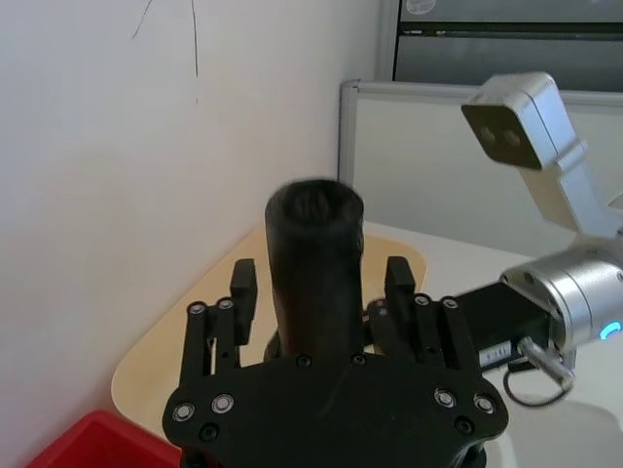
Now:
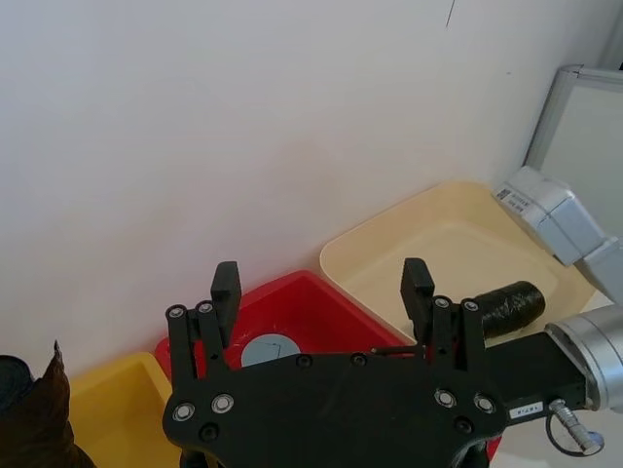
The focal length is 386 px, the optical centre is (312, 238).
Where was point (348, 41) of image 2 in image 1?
[50, 127]
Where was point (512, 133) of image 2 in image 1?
[316, 155]
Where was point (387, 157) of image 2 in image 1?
[173, 232]
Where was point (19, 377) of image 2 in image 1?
out of view
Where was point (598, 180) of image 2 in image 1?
[401, 181]
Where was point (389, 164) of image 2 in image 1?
[179, 238]
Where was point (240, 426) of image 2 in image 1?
on the gripper
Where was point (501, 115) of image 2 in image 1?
[298, 143]
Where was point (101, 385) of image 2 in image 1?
out of view
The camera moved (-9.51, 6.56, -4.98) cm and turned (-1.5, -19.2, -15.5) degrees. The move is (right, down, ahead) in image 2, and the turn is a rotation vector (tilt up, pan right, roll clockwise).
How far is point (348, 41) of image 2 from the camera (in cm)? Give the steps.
Same point in image 1: (50, 127)
Lens distortion: small
Corrected for the turn = (50, 127) rotated by (1.5, 19.2, 15.5) degrees = (240, 90)
Shift in x = 240 - 348 = -108 px
Pixels from centre = 240 - 312 = -72 px
Depth = (focal length × move right - pixels from centre × move ahead) / shift = (386 × (-9.51) - (-72) × (-4.98)) / (-108) = (-3670.86 - 358.56) / (-108) = -4029.42 / (-108) = 37.3 cm
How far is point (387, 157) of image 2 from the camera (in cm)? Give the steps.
Same point in image 1: (173, 232)
Lens distortion: small
Corrected for the turn = (173, 232) rotated by (1.5, 19.2, 15.5) degrees = (314, 205)
Shift in x = 314 - 387 = -73 px
Pixels from centre = 314 - 312 = 2 px
Depth = (focal length × move right - pixels from centre × move ahead) / shift = (386 × (-9.51) - 2 × (-4.98)) / (-73) = (-3670.86 - (-9.96)) / (-73) = -3660.9 / (-73) = 50.1 cm
